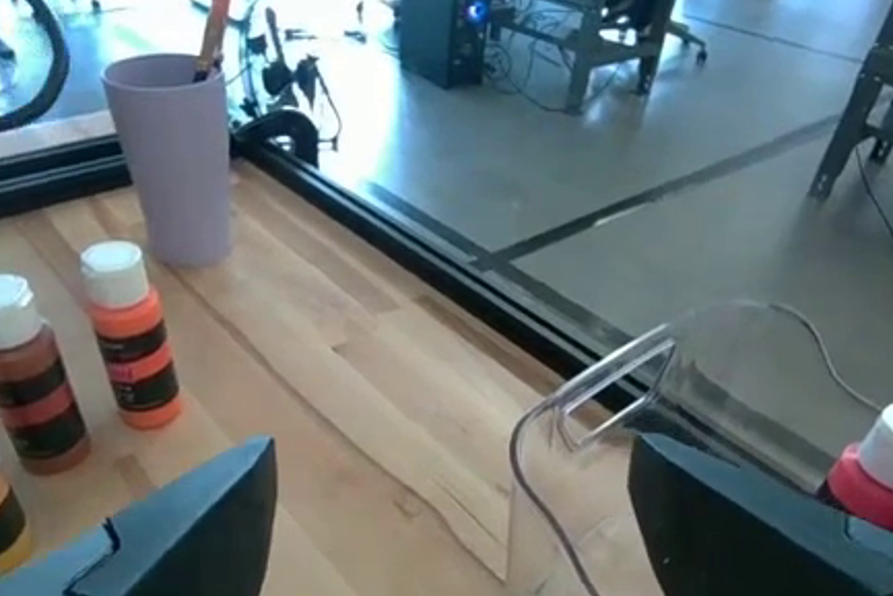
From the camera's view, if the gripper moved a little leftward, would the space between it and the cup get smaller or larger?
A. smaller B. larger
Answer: A. smaller
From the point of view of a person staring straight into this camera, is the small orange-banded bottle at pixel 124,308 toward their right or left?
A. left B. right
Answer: B. right
